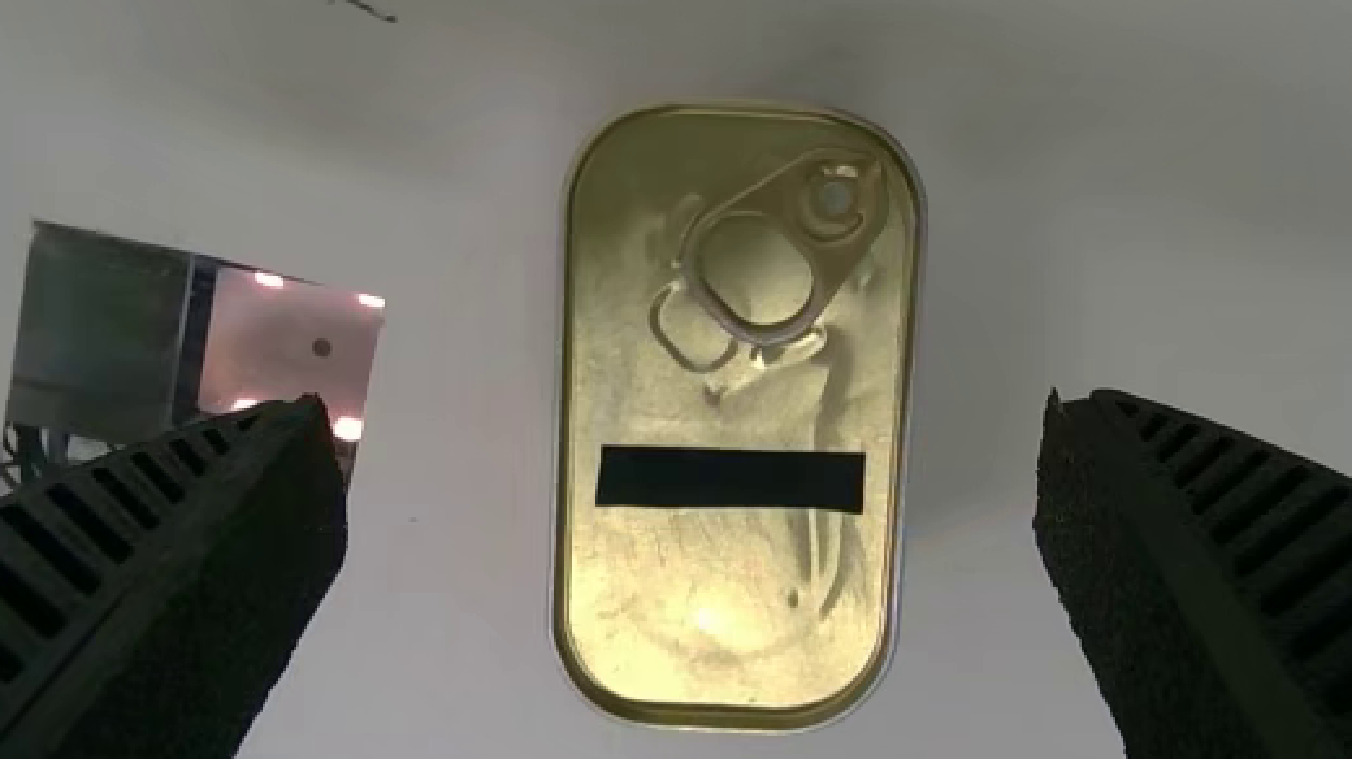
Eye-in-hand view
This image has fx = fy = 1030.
How much jaw opening does the gold tin require?
a. 0.080 metres
b. 0.054 metres
c. 0.118 metres
d. 0.175 metres
b
How long is the gold tin physically?
a. 0.055 metres
b. 0.099 metres
b
What's the camera's distance to the gold tin?
a. 0.285 metres
b. 0.163 metres
b
